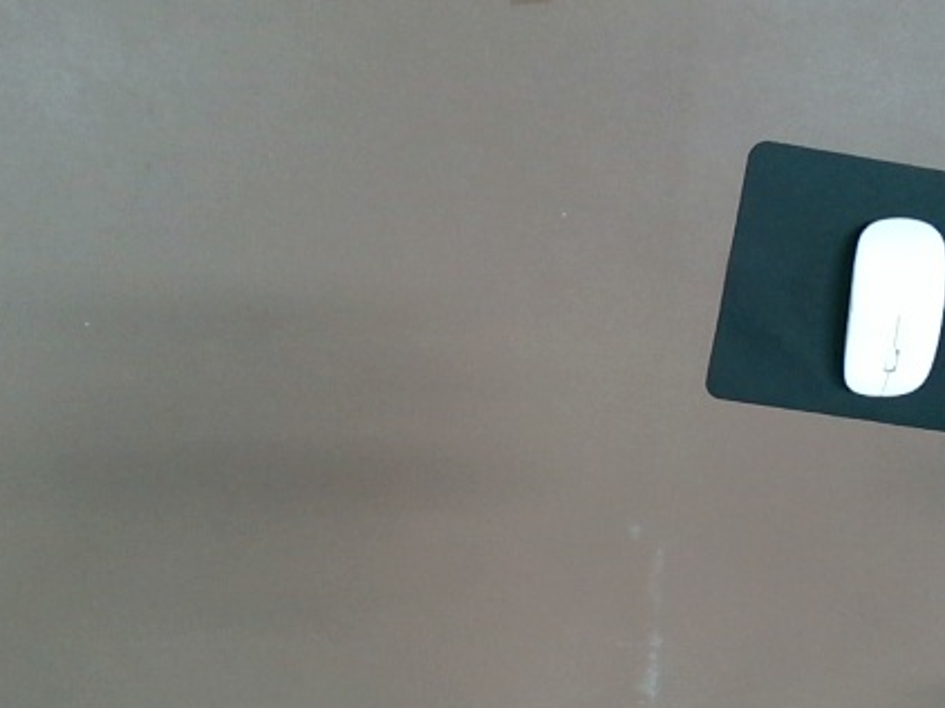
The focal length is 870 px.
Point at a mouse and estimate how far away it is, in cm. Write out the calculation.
Location: (901, 261)
Edge pixels: (886, 398), (906, 218)
Apparent size = √((906 - 886)² + (398 - 218)²) = 181 px
Real size ≈ 11.3 cm
Depth = focal length · real size / apparent size = 870 · 11.3 / 181 = 54.3 cm
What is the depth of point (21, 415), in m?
0.563
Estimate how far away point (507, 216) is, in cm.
53.4
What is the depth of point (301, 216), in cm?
53.1
